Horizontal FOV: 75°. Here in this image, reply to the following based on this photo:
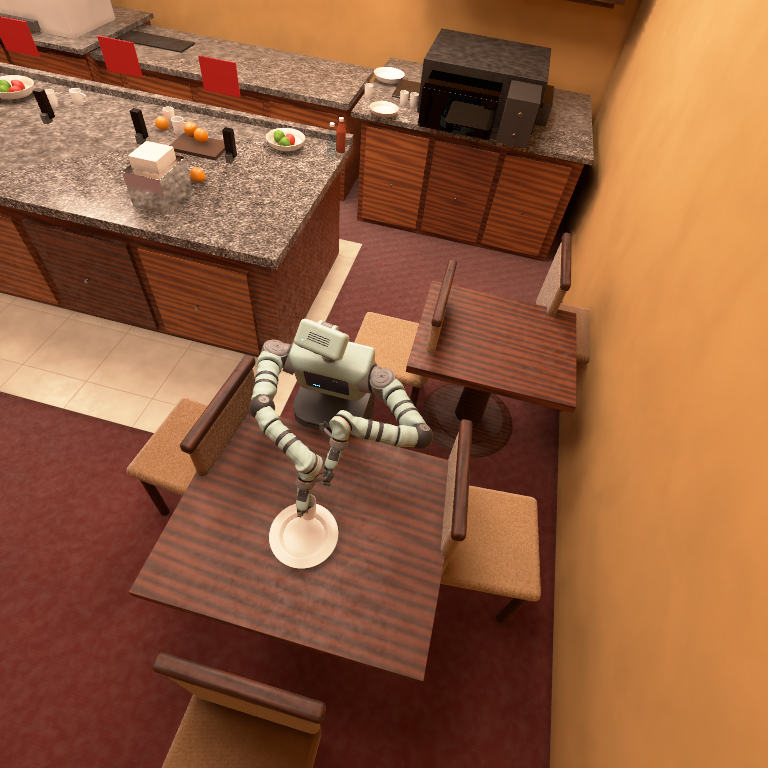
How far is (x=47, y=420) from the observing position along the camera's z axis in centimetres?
296.6

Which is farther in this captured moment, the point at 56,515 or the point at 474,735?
the point at 56,515

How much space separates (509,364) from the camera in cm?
254.7

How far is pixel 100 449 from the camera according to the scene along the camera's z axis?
9.434 feet

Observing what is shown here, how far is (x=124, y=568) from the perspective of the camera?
247.6 cm

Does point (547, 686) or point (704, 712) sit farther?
point (547, 686)

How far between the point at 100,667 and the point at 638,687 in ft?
7.176

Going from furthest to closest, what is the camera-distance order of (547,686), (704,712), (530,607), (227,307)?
(227,307)
(530,607)
(547,686)
(704,712)

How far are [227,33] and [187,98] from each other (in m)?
1.083

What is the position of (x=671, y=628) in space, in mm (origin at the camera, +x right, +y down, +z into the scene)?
(875, 744, 1509)

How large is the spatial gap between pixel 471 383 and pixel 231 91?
194.2 centimetres

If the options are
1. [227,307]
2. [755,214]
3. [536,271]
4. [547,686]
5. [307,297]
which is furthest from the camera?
[536,271]

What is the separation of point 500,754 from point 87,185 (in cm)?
362.6

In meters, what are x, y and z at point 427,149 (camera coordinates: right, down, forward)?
(0.340, -1.834, 3.879)

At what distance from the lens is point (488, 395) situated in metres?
2.957

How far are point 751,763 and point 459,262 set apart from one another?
3.708 metres

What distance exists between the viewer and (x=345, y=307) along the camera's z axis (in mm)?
3806

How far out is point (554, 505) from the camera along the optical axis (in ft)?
9.511

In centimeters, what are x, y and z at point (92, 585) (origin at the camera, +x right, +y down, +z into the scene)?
(-141.9, 98.1, 241.4)

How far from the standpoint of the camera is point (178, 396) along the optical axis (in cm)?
313.6

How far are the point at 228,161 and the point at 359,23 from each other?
8.924 ft

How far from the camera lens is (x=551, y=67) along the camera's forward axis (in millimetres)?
4402

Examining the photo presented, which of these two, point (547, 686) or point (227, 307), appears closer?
point (547, 686)
